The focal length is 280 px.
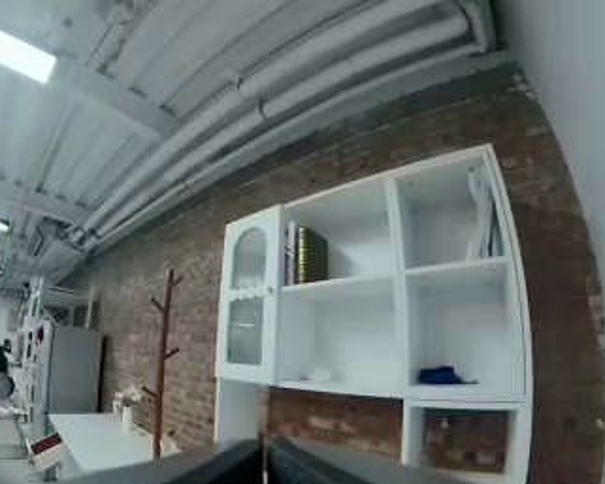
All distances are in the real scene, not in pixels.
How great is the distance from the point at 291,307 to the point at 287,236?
264mm

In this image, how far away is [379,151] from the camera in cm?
132.4

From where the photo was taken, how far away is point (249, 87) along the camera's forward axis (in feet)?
4.21

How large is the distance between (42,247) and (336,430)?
14.877 ft

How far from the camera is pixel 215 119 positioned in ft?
4.75

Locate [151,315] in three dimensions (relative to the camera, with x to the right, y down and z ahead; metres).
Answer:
(-1.171, 0.546, 1.962)

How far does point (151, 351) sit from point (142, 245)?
3.520 feet

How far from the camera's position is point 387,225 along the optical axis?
3.573 feet

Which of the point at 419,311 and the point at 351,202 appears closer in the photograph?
the point at 419,311

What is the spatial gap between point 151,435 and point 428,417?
1.75m

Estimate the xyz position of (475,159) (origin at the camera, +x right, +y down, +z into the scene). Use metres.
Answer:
(0.484, -0.243, 0.759)

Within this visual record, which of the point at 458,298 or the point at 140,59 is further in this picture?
the point at 140,59

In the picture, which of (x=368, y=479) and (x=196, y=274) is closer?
(x=368, y=479)

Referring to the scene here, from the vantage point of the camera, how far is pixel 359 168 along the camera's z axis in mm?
1357

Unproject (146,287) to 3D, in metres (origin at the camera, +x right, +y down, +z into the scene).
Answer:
(-1.312, 0.348, 2.146)

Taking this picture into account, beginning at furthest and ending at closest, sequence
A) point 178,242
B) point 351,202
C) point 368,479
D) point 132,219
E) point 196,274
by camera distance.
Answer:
1. point 132,219
2. point 178,242
3. point 196,274
4. point 351,202
5. point 368,479

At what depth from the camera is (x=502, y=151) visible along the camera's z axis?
1016 millimetres

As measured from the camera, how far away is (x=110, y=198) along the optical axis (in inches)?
81.43

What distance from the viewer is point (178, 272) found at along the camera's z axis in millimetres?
1923

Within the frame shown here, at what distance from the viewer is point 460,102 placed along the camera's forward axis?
1182 millimetres

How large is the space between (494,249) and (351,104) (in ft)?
3.78

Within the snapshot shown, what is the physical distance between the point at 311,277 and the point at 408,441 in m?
0.60

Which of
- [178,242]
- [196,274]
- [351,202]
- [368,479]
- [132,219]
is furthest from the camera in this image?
[132,219]
